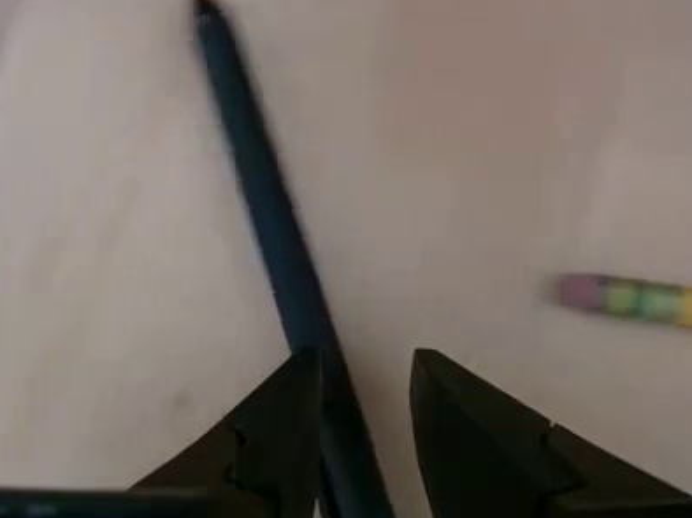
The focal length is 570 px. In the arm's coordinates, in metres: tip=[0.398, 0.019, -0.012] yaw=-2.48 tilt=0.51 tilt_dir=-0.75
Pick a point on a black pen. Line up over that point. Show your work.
Black pen: at (276, 257)
Going straight down, the gripper lands at: (349, 377)
Gap right in the picture: about -0.013 m
Gap up in the picture: about 0.021 m
Picture right, in the arm's axes = (cos(yaw), sin(yaw)) = (cos(-2.48), sin(-2.48)) = (-0.789, -0.614)
Picture up, in the arm's axes = (-sin(yaw), cos(yaw)) = (0.614, -0.789)
Move = gap right * picture right + gap up * picture up = -0.013 * (-0.789, -0.614) + 0.021 * (0.614, -0.789) = (0.023, -0.009) m
New position = tip + move = (0.398, 0.019) + (0.023, -0.009) = (0.421, 0.010) m
Distance to move = sqrt(0.023^2 + (-0.009)^2) = 0.025 m
Lined up to begin with (within 0.02 m)? 0.025 >= 0.02, so no
